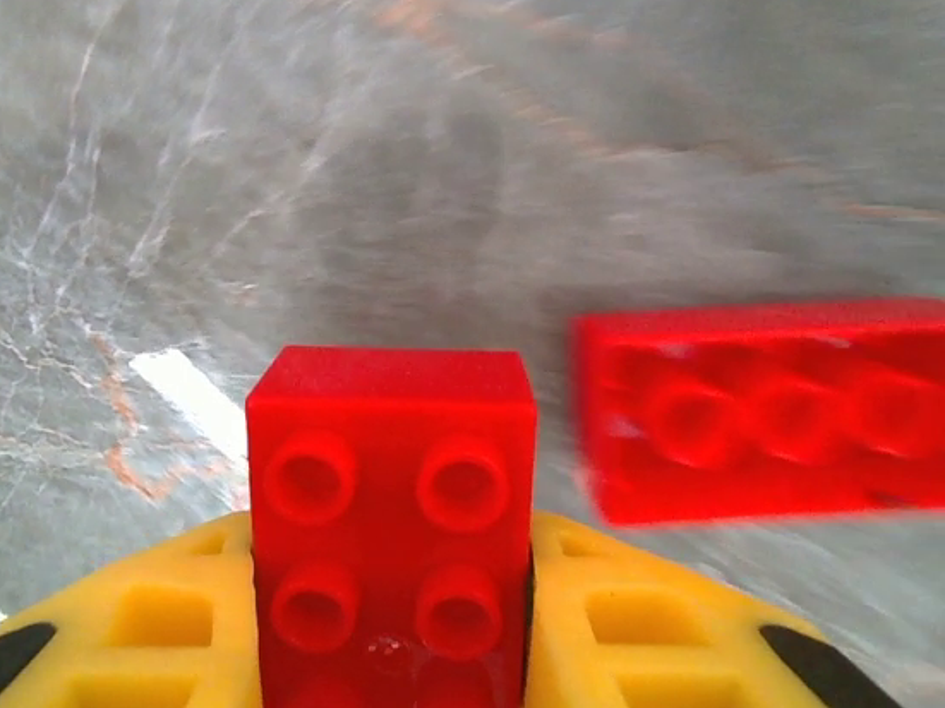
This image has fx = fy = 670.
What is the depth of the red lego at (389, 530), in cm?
7.3
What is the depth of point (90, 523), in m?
0.13
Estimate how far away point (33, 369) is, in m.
0.13
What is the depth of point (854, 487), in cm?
10.7
